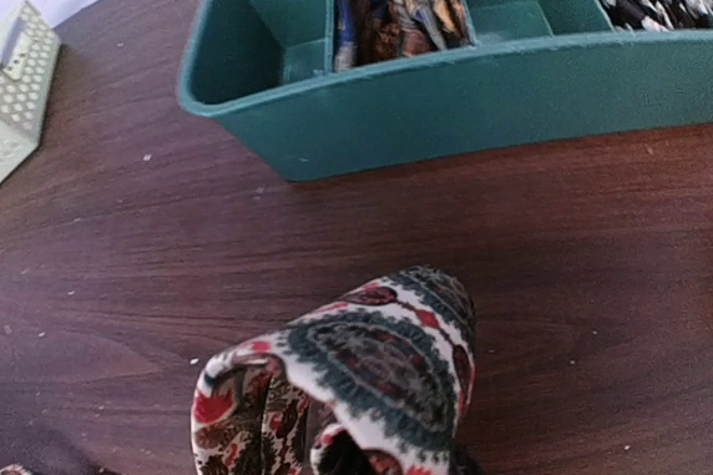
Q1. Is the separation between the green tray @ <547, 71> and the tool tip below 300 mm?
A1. Yep

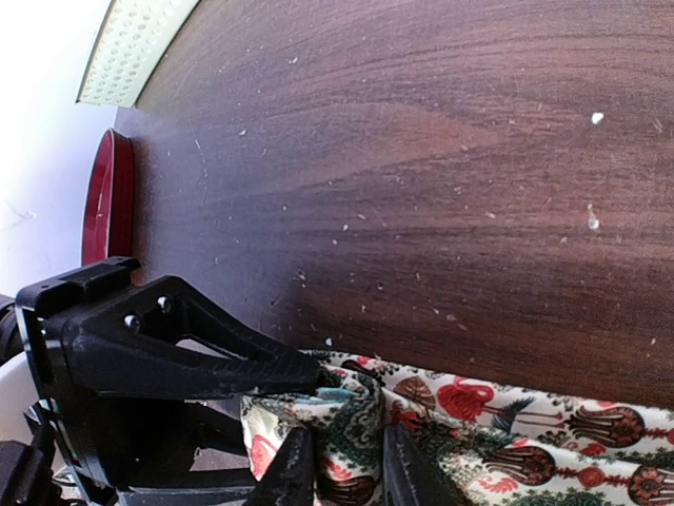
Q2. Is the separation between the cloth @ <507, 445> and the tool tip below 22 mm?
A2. Nope

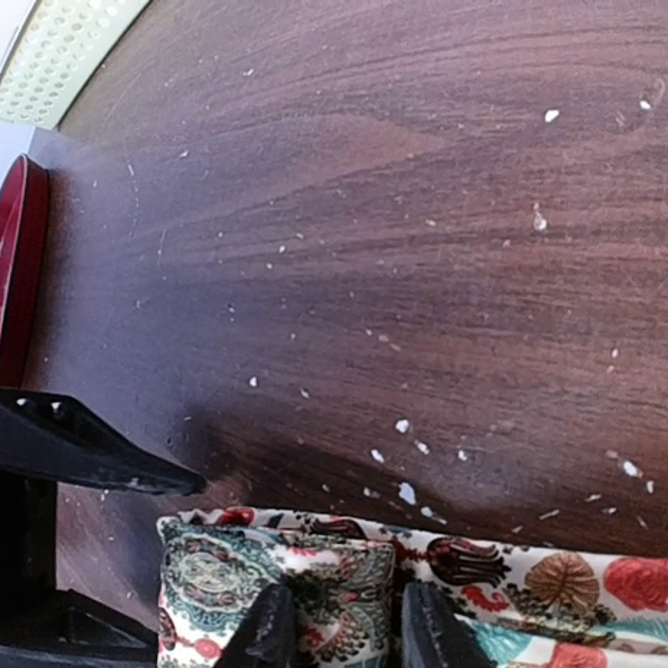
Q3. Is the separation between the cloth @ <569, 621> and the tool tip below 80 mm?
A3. Yep

